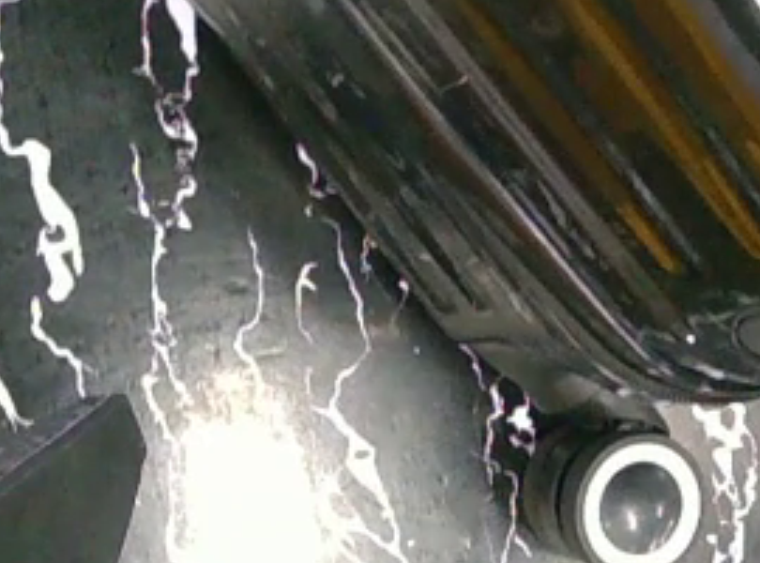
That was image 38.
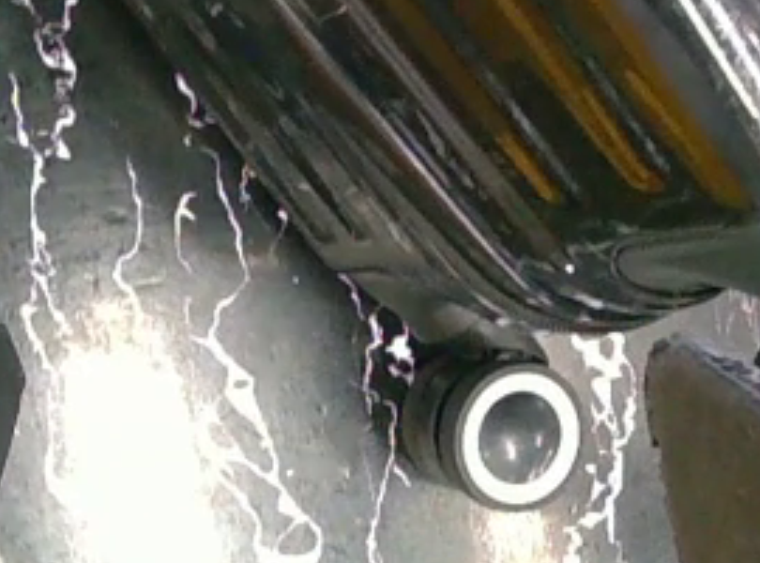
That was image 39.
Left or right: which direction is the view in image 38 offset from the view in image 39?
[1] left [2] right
1
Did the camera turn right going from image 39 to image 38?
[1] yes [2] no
2
